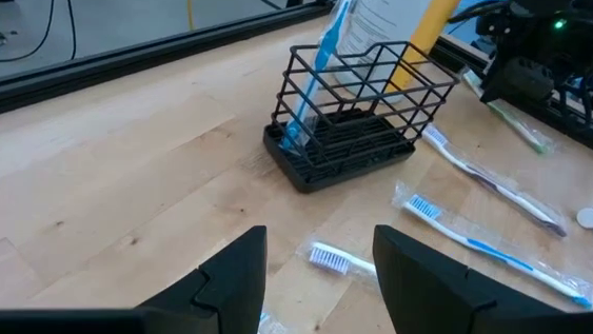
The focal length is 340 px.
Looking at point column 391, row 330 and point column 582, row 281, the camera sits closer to point column 391, row 330.
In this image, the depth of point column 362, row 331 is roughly 22.9 cm.
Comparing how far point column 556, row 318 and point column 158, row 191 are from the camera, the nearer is point column 556, row 318.
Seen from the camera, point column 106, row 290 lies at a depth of 20.0 cm.
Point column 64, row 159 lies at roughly 25.5 cm from the camera.
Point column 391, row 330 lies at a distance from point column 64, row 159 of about 27.2 cm.
